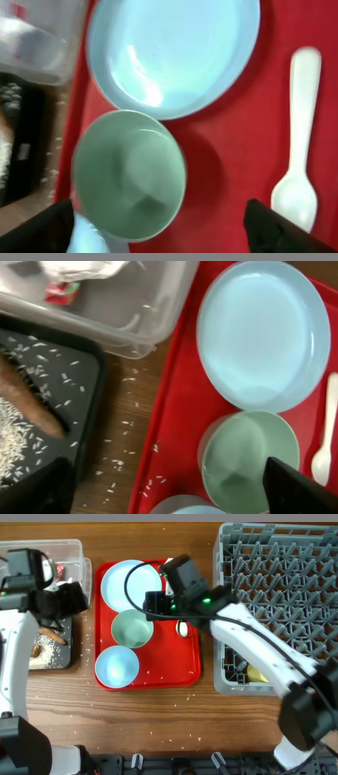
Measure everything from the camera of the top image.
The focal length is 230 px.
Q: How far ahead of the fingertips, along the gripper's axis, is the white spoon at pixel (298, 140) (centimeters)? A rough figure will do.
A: 9
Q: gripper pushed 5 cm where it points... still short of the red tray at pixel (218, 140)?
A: yes
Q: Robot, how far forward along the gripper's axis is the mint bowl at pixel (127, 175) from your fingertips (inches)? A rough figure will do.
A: 5
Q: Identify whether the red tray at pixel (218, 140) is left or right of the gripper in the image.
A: right
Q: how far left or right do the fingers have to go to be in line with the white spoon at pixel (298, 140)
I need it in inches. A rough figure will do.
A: 4 right
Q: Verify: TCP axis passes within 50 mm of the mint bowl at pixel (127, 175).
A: no
